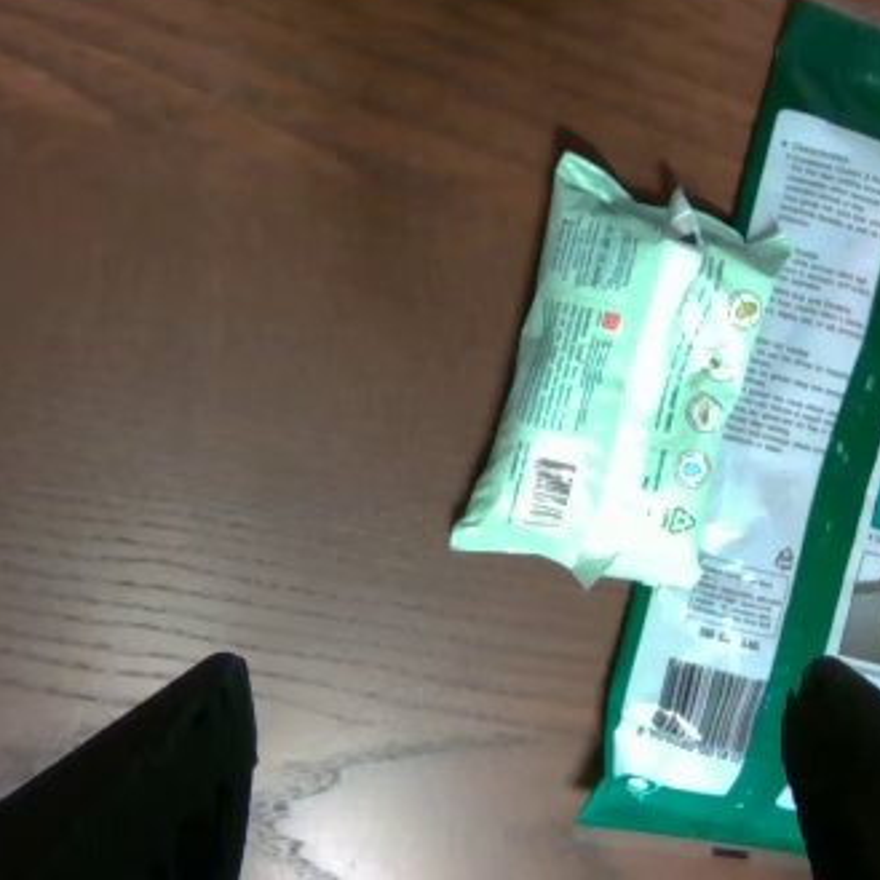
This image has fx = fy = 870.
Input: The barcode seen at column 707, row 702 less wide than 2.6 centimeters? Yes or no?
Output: no
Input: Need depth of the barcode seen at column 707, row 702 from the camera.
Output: 30.4 centimeters
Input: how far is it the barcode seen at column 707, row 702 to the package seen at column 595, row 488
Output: 9.2 centimeters
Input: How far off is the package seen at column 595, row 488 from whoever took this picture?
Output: 28.0 centimeters
